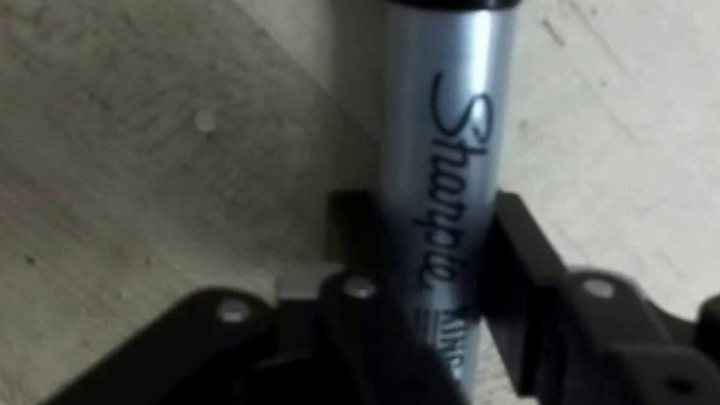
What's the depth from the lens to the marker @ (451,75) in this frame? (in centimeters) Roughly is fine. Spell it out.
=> Fourteen centimetres.
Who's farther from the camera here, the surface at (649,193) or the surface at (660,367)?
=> The surface at (649,193).
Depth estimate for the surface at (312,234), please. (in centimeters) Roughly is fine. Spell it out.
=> Seventeen centimetres.
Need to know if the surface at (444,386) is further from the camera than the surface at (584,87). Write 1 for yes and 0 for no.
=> 0
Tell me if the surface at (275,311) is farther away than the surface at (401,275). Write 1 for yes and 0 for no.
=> 0
